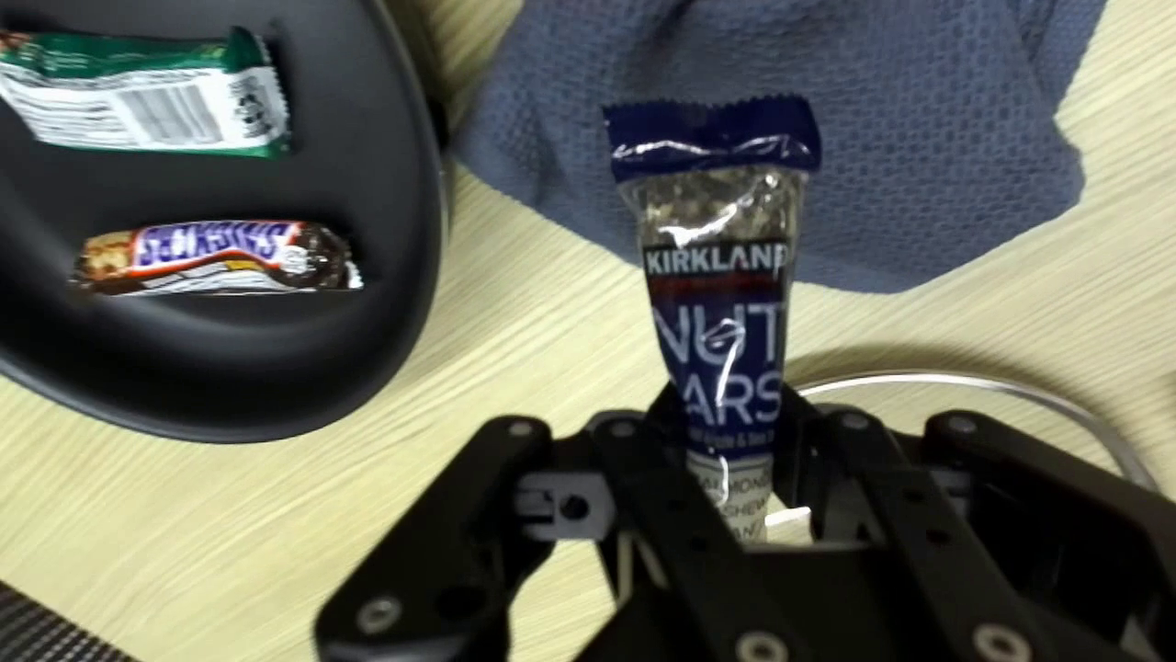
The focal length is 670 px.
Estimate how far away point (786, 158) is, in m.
0.117
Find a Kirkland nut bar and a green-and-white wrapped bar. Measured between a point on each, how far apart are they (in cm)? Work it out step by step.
Kirkland nut bar: pixel (716, 321), depth ≈ 12.6 cm
Green-and-white wrapped bar: pixel (155, 102), depth ≈ 26.3 cm
Gap in the image plane ≈ 21.3 cm
Depth gap = 26.3 − 12.6 = 13.7 cm
Distance = √(gap in the image plane² + depth gap²) = √(21.3² + 13.7²) = 25.3 cm
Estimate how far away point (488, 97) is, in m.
0.242
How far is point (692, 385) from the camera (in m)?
0.132
